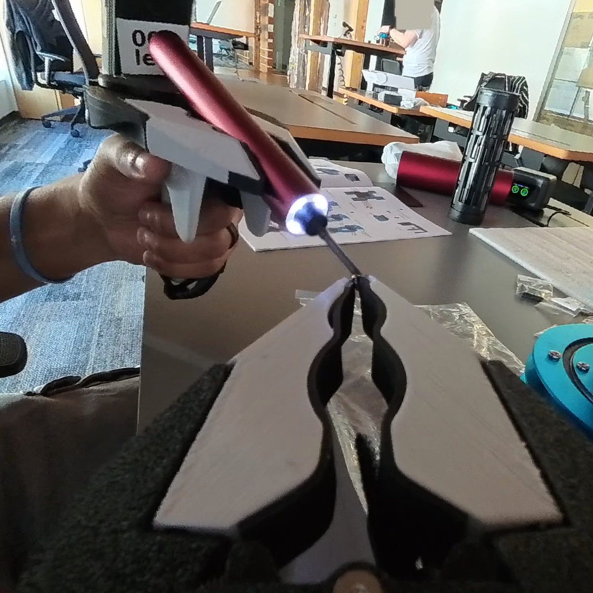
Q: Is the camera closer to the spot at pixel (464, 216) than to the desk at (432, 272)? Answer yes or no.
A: No
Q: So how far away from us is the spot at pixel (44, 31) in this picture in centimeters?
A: 402.8 cm
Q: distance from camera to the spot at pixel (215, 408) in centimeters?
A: 8.6 cm
